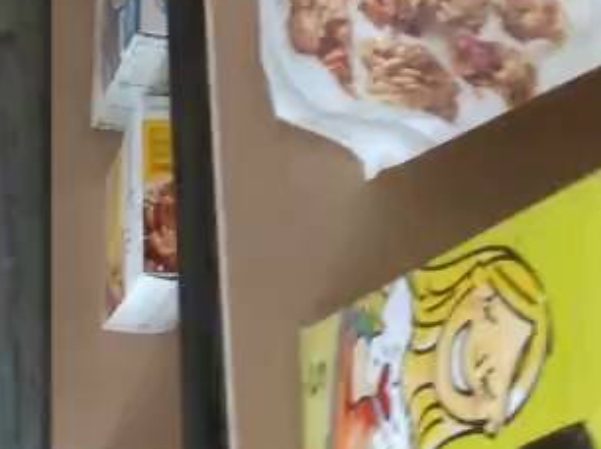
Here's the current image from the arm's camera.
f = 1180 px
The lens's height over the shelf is 0.328 m.
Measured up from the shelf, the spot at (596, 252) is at 0.147 m.
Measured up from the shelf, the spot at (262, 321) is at 0.000 m.
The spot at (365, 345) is 0.051 m above the shelf.
